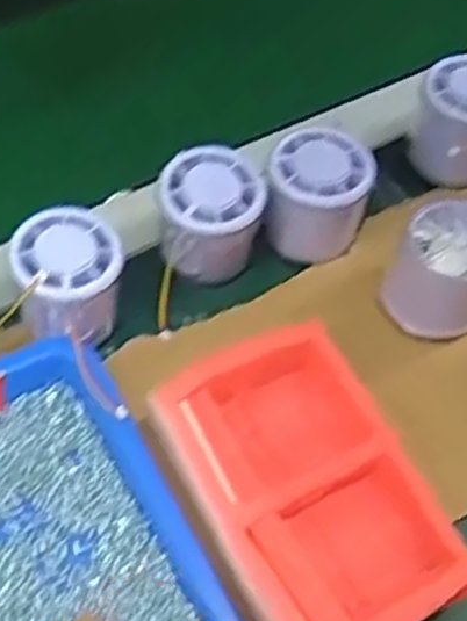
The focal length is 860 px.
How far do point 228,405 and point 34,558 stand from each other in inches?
4.79

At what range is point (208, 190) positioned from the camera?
1.491 ft

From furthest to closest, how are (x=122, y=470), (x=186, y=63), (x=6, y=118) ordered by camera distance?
(x=6, y=118), (x=186, y=63), (x=122, y=470)

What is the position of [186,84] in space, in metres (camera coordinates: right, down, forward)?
(-0.028, -0.132, 0.507)

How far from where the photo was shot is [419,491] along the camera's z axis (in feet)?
1.30

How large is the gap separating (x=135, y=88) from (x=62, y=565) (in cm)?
28.6

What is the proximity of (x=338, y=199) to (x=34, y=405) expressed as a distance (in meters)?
0.19

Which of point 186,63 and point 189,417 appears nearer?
point 189,417

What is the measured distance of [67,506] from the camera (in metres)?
0.42

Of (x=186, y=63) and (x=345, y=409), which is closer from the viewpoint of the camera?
(x=345, y=409)

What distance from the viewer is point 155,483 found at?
410 mm

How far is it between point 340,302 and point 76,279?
162mm

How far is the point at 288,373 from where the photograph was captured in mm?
433

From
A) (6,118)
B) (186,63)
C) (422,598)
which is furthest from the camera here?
(6,118)

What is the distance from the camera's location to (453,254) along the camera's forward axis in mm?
446

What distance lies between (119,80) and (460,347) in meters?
0.26

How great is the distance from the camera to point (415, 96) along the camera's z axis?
0.53 metres

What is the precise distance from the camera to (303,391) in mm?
429

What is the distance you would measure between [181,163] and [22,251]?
99mm

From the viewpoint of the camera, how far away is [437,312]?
0.46 m

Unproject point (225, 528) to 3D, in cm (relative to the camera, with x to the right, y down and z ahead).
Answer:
(-0.4, 9.8, 38.5)

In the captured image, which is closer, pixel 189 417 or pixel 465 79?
pixel 189 417

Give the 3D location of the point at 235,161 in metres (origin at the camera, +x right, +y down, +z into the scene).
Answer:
(0.001, -0.079, 0.467)
